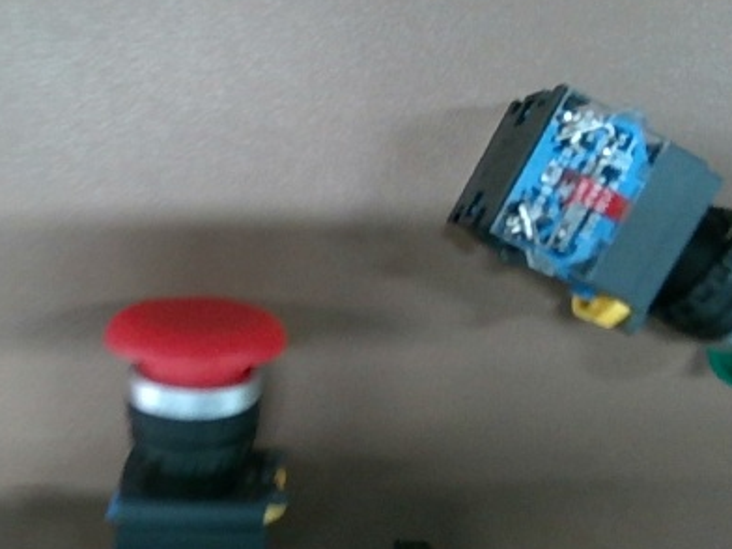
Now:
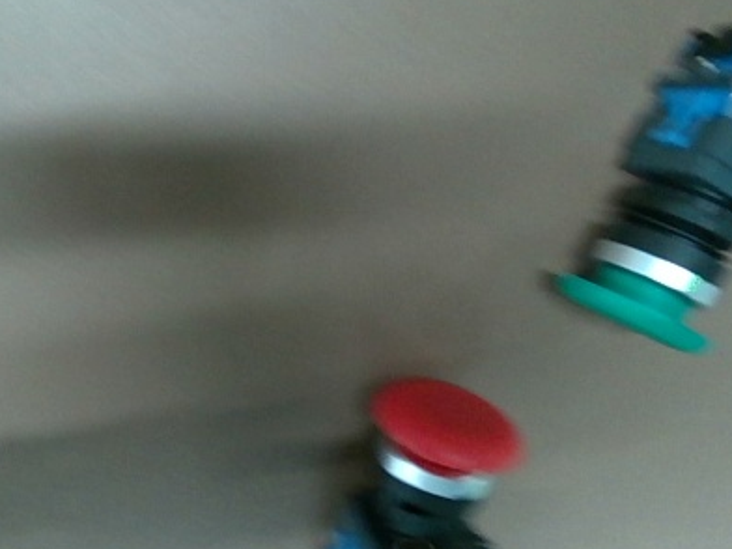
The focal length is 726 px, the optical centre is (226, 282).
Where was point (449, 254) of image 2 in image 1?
out of view
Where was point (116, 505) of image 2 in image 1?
out of view
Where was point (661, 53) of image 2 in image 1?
out of view
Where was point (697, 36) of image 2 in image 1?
out of view
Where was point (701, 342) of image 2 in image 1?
out of view
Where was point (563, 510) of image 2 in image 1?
out of view
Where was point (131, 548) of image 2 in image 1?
out of view
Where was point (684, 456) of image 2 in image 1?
out of view
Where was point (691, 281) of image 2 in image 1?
out of view
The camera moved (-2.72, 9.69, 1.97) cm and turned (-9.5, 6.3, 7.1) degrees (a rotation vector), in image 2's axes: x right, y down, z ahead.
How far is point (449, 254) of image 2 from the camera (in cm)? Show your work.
In image 1: out of view, so can't triangulate
Depth by eye ~ 19.8 cm
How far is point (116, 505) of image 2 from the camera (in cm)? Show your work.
In image 1: out of view, so can't triangulate
Depth by eye ~ 20.4 cm
